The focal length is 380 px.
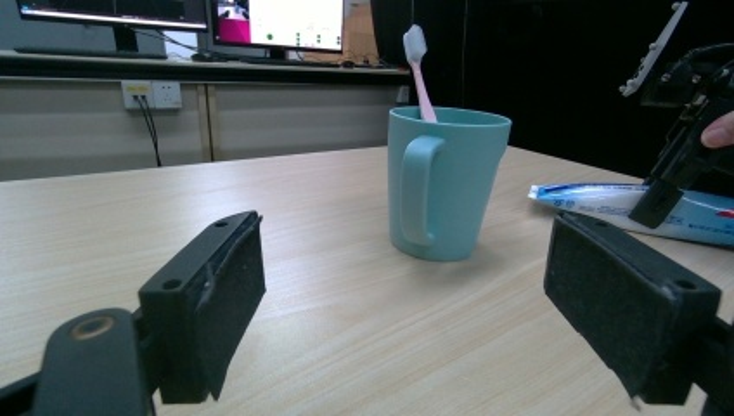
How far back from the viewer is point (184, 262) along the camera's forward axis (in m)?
0.070

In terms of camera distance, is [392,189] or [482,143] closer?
[482,143]

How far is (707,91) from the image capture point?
298mm

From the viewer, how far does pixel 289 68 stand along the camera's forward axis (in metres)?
1.203

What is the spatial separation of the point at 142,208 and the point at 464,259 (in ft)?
0.922

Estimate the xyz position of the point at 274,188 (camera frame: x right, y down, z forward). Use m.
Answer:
(-0.100, -0.022, 0.406)

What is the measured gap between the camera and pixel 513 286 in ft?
0.813

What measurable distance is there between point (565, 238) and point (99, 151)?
56.66 inches

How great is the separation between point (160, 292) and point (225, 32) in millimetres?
1766

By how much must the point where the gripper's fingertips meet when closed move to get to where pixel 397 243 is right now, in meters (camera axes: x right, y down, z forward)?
(0.013, 0.019, 0.174)

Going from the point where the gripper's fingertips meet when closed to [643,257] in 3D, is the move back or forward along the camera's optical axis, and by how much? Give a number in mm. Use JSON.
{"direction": "back", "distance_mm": 42}

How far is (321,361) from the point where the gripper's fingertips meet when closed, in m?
0.098

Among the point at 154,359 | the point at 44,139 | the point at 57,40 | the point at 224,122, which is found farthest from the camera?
the point at 57,40

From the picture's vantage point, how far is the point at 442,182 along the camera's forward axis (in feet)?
0.804

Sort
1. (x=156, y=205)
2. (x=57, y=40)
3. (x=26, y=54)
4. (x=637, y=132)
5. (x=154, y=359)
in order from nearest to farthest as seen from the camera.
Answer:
(x=154, y=359) < (x=156, y=205) < (x=637, y=132) < (x=26, y=54) < (x=57, y=40)

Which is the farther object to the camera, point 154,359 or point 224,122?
point 224,122

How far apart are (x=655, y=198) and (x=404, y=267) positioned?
235 mm

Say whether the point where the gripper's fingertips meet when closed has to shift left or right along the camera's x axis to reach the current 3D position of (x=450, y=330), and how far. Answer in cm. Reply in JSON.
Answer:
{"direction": "right", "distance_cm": 3.6}

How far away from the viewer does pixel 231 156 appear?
1.459m

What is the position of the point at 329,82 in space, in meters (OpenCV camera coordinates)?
(-0.130, -0.436, 1.299)

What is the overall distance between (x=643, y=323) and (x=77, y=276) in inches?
11.18

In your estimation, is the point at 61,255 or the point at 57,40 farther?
the point at 57,40

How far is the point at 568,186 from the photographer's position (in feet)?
1.208

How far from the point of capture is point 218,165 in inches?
18.56

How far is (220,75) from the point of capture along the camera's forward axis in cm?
116.3

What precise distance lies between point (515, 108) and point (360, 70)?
0.538 m

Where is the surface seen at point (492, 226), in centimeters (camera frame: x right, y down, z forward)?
(11.3, 1.6, 34.1)
